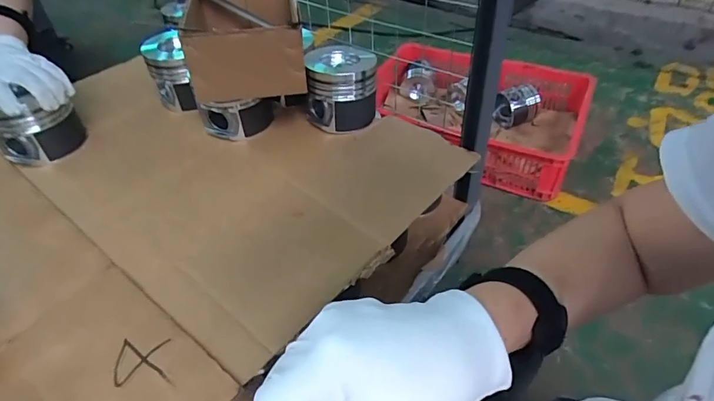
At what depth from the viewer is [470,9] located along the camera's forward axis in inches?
72.83

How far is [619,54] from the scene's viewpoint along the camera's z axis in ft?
5.352

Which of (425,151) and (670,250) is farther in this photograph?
(425,151)

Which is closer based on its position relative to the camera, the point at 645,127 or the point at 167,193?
the point at 167,193

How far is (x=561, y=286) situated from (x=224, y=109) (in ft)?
1.689

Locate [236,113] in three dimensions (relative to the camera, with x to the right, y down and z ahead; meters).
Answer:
(-0.177, -0.128, 0.642)

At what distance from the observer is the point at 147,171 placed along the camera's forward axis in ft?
2.150

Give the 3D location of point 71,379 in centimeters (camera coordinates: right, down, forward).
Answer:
(-26.6, 16.7, 40.5)

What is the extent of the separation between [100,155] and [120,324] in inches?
13.89

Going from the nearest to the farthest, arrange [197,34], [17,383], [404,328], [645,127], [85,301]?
1. [404,328]
2. [17,383]
3. [85,301]
4. [197,34]
5. [645,127]

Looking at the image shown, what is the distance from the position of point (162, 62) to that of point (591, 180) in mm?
1059

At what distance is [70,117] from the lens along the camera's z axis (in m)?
0.652

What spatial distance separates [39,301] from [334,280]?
0.319 m

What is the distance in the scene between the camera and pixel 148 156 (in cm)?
67.7

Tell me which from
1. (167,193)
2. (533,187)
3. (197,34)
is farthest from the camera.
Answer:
(533,187)

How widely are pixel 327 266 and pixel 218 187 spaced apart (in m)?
0.208

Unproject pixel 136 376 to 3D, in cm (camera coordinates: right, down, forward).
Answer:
(-20.6, 16.5, 40.7)

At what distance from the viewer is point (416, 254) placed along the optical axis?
2.097ft

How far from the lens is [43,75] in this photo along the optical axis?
59.6cm

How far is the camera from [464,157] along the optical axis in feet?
2.068

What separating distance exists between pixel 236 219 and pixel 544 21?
5.928ft

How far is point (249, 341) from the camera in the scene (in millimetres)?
436
